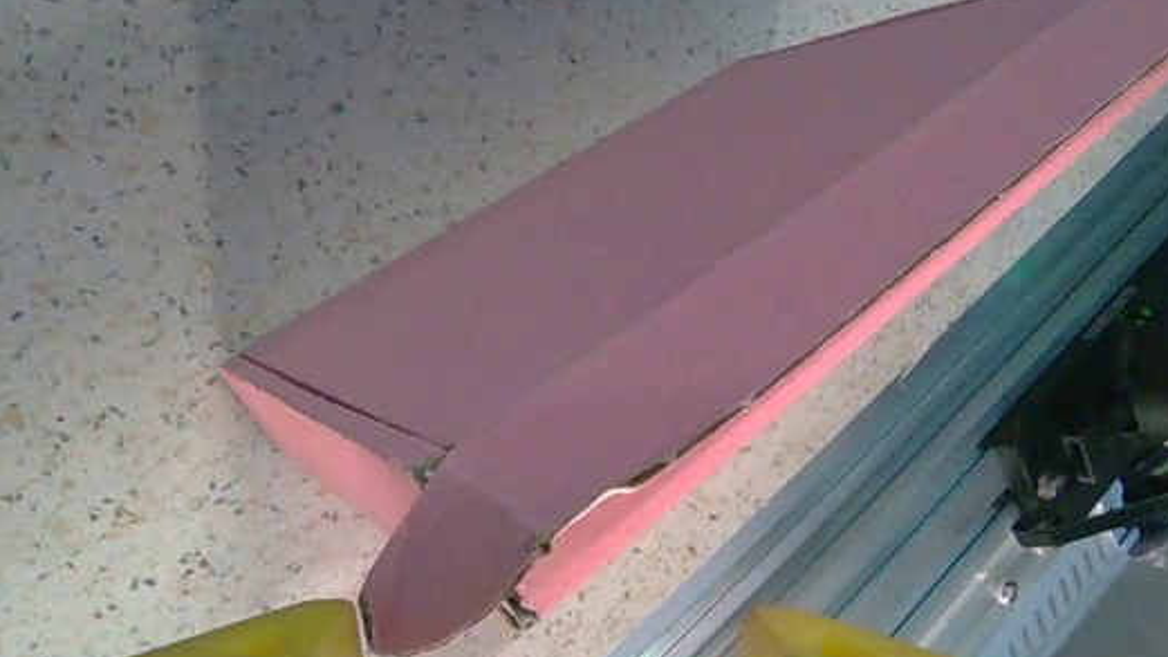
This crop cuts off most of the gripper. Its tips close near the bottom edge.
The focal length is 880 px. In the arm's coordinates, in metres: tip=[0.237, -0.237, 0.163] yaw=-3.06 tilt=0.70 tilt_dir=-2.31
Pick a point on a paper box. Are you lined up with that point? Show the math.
Paper box: at (532, 382)
Spot straight below the gripper: (243, 456)
Offset right in the image ≈ 0.013 m
Offset up in the image ≈ 0.026 m
Image right, in the arm's axes = (cos(yaw), sin(yaw)) = (cos(-3.06), sin(-3.06)) = (-0.997, -0.082)
Image up, in the arm's axes = (-sin(yaw), cos(yaw)) = (0.082, -0.997)
Move = offset right * image right + offset up * image up = 0.013 * (-0.997, -0.082) + 0.026 * (0.082, -0.997) = (-0.011, -0.027) m
Target = tip + move = (0.237, -0.237) + (-0.011, -0.027) = (0.226, -0.264) m
Distance to move = sqrt((-0.011)^2 + (-0.027)^2) = 0.029 m
Lined up (within 0.02 m)? 0.029 >= 0.02, so no
